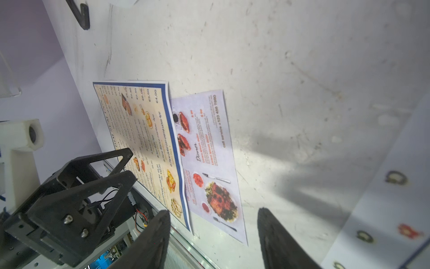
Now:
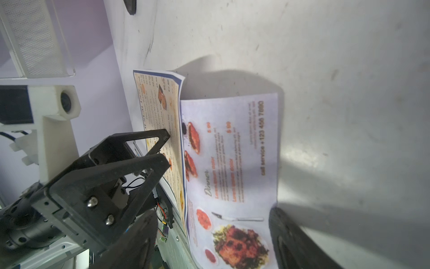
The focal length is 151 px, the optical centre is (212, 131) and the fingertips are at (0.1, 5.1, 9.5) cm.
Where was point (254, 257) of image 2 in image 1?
[229, 210]
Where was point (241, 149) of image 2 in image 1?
[209, 128]
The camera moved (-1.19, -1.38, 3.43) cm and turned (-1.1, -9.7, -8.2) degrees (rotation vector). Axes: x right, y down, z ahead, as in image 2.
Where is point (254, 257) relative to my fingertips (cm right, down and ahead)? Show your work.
Match in image 1: (229, 210)
Lens distortion: small
Corrected for the turn = (229, 210) rotated by (1.1, 9.7, 8.2) degrees = (244, 212)
Shift in y = 212 − 257 = -45 px
Pixels from centre = 212 − 131 = 81 px
Depth = (focal length × move down − pixels from centre × move ahead) ÷ shift = (151 × (-1.38) − 81 × 3.43) ÷ (-45) = (-208.38 − 277.83) ÷ (-45) = -486.21 ÷ (-45) = 10.8 cm
Right of the camera ≈ 3.0 cm
Down from the camera ≈ 8.4 cm
Offset = (right, down, depth) − fingertips = (3.0, 8.4, 10.8) − (0.1, 5.1, 9.5) = (2.9, 3.3, 1.3) cm
Between the fingers? no
